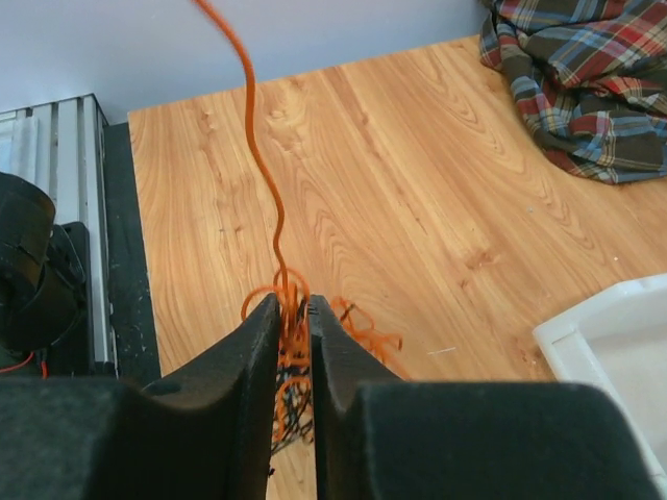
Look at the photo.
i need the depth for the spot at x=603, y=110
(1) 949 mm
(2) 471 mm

(2) 471 mm

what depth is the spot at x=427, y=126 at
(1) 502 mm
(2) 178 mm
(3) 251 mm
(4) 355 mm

(1) 502 mm

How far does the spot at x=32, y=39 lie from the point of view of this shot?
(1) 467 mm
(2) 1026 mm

(1) 467 mm

